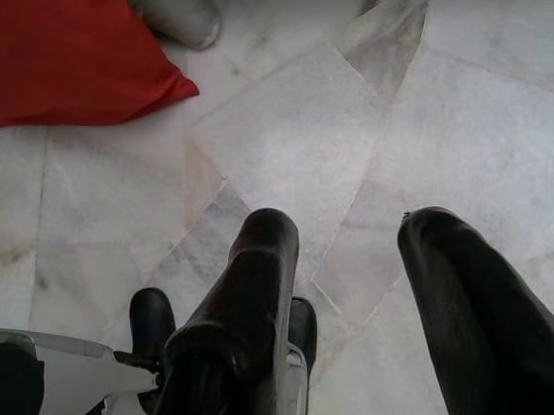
**The surface at (525, 143) is how far from the surface at (148, 2)?
[A] 0.26 m [B] 0.65 m [C] 0.16 m [D] 0.41 m**
[B] 0.65 m

**Could you estimate how far the surface at (148, 2) is from the camera?
[A] 1.13 m [B] 0.35 m [C] 0.19 m [D] 0.63 m**
[D] 0.63 m

**How far back from the lens is the surface at (109, 288)?
[A] 0.69 m [B] 1.28 m**
[A] 0.69 m

**Give me the depth of the surface at (423, 53).
[A] 0.95 m [B] 0.67 m**
[B] 0.67 m

**How far apart, point to point, are the surface at (109, 288) and the surface at (308, 192)?
[A] 0.38 m [B] 0.23 m [C] 0.14 m [D] 0.63 m**
[A] 0.38 m

**Depth estimate for the surface at (525, 143), please.
[A] 1.30 m [B] 2.71 m [C] 0.63 m [D] 5.62 m**
[C] 0.63 m

